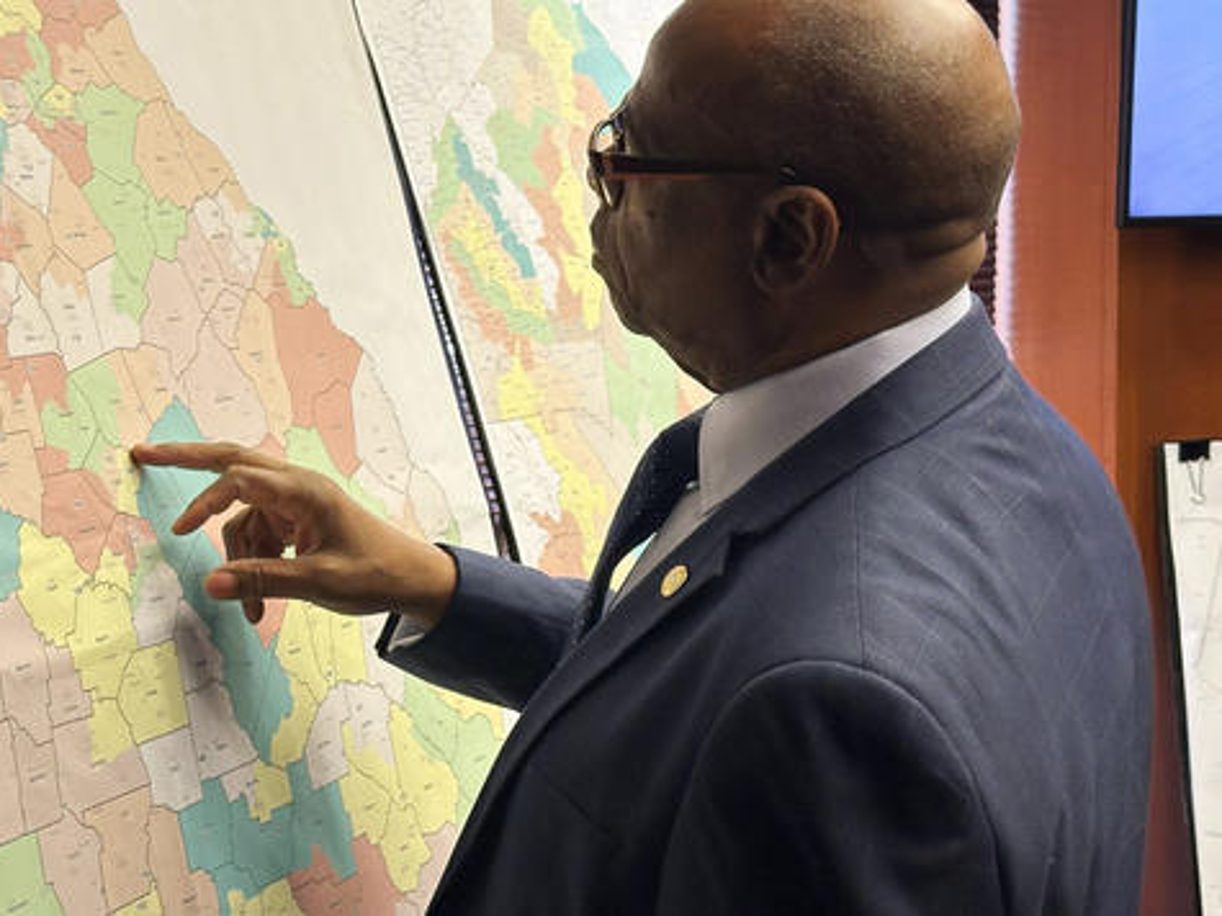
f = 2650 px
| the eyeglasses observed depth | 1.54 m |
